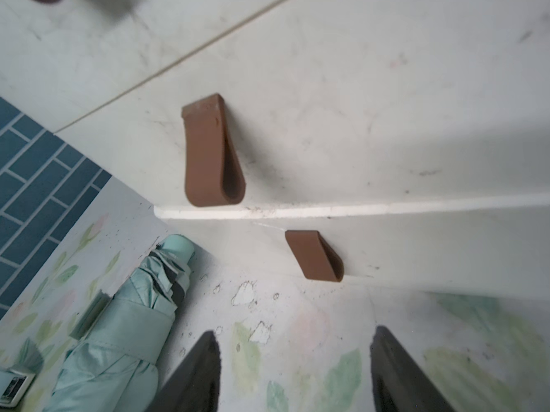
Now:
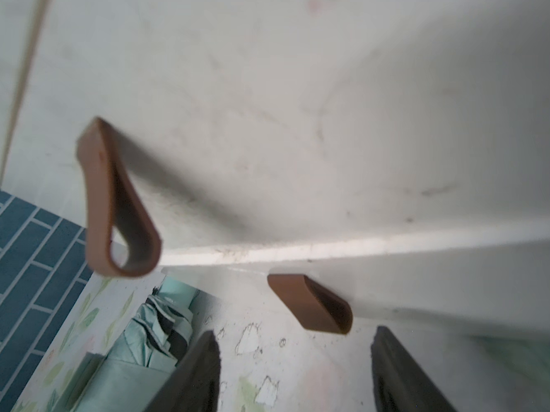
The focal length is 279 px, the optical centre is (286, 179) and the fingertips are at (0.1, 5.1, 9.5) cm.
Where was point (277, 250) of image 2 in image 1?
[302, 210]
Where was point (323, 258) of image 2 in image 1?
[340, 216]
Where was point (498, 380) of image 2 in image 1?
[443, 321]
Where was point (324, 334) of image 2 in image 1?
[317, 287]
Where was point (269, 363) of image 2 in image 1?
[263, 312]
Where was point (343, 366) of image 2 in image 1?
[328, 313]
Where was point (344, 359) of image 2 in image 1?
[329, 308]
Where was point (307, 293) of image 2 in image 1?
[318, 246]
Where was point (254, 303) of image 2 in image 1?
[254, 263]
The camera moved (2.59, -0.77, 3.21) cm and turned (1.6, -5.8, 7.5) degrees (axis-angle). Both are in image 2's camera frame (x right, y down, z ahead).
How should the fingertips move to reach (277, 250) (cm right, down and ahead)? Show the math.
Match in image 1: (302, 210)
Lens distortion: small
Without the rotation = (302, 210) rotated by (-1.6, 5.8, -7.5) degrees = (335, 214)
Disparity in x = 335 - 277 = 58 px
Pixels from centre = 335 - 286 = 49 px
Depth = (focal length * move right - pixels from centre * move ahead) / disparity = (279 * 2.59 - 49 * 3.21) / 58 = (722.61 - 157.29) / 58 = 565.32 / 58 = 9.7 cm
Right of the camera ~ -0.3 cm
Down from the camera ~ 2.3 cm
Offset = (right, down, depth) - fingertips = (-0.3, 2.3, 9.7) - (0.1, 5.1, 9.5) = (-0.4, -2.8, 0.2) cm
Between the fingers? no
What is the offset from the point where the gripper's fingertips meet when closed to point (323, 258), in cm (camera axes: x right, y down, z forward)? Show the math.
Match in image 1: (340, 216)
Lens distortion: small
Without the rotation = (340, 216) rotated by (-1.6, 5.8, -7.5) degrees = (375, 216)
Disparity in x = 375 - 323 = 52 px
Pixels from centre = 375 - 286 = 89 px
Depth = (focal length * move right - pixels from centre * move ahead) / disparity = (279 * 2.59 - 89 * 3.21) / 52 = (722.61 - 285.69) / 52 = 436.92 / 52 = 8.4 cm
Right of the camera ~ 1.1 cm
Down from the camera ~ 2.2 cm
Offset = (right, down, depth) - fingertips = (1.1, 2.2, 8.4) - (0.1, 5.1, 9.5) = (1.0, -2.9, -1.1) cm
Between the fingers? no
